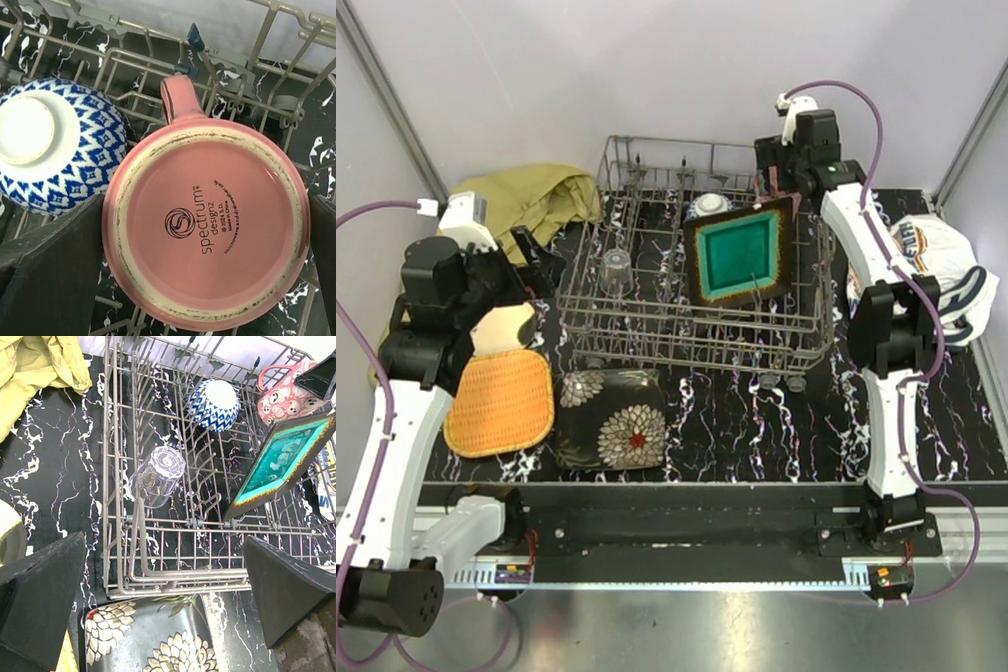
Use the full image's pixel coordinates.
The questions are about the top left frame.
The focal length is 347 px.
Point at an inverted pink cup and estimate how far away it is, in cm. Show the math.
Position in the image: (203, 221)
Edges: (156, 319), (255, 130)
Span in pixels = sqrt((255 - 156)^2 + (319 - 130)^2) = 213 px
Actual span: about 8.4 cm
Depth = focal length * actual span / span in pixels = 347 * 8.4 / 213 = 13.7 cm
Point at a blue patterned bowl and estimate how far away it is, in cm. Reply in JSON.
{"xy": [45, 142], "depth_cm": 24.3}
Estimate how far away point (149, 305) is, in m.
0.13
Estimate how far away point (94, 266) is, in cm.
12.4
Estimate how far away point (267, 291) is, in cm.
13.5
